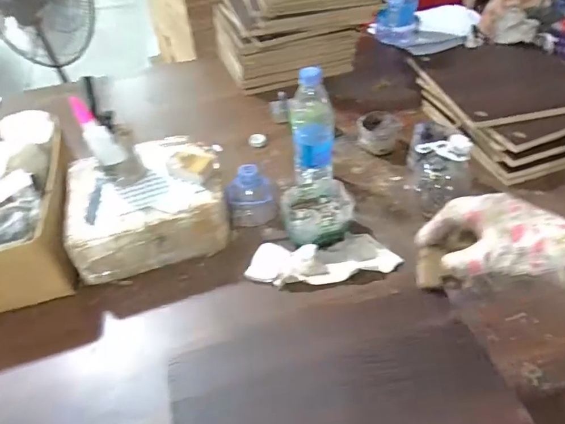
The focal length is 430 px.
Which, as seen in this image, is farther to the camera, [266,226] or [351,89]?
[351,89]

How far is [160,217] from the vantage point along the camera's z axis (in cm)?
59.7

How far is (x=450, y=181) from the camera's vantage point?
26.00 inches

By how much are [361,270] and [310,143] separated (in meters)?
0.224

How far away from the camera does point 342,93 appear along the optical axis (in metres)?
1.051

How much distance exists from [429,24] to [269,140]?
0.664m

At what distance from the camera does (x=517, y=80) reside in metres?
0.952

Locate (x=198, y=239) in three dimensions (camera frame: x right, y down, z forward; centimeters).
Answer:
(-12.3, 4.0, 63.1)

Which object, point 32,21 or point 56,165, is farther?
point 32,21

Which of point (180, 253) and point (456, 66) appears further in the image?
point (456, 66)

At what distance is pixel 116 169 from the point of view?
2.082ft

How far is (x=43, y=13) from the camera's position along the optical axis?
1.335m

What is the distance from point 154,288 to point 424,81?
25.78 inches

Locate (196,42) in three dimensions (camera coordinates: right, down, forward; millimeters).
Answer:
(-367, -725, 1837)

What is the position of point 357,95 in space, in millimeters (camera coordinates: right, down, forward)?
(180, -279, 1032)

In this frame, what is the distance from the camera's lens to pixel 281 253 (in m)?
0.643

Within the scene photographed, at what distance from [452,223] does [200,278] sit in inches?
15.39

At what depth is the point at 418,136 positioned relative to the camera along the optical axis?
2.484ft

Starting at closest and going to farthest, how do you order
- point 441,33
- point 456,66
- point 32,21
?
point 456,66 → point 441,33 → point 32,21

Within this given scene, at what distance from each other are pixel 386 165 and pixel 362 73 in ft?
1.166

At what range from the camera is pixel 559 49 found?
110.0 cm

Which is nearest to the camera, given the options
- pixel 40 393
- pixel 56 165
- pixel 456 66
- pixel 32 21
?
pixel 40 393

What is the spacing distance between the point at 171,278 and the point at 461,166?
0.472 m
